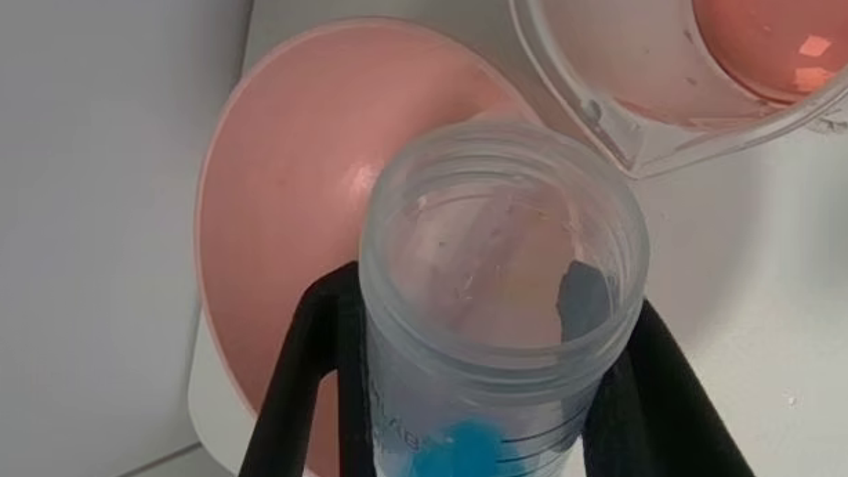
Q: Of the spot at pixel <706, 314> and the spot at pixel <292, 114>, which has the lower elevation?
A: spot at pixel <706, 314>
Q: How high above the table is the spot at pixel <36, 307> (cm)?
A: 9.4
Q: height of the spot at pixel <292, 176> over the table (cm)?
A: 4.8
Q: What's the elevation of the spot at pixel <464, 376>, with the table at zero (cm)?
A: 20.0
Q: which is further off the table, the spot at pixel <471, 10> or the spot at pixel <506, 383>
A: spot at pixel <506, 383>
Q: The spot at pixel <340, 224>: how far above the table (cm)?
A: 3.2
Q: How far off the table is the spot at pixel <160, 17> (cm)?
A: 4.8
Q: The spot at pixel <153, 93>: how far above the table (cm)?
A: 4.7
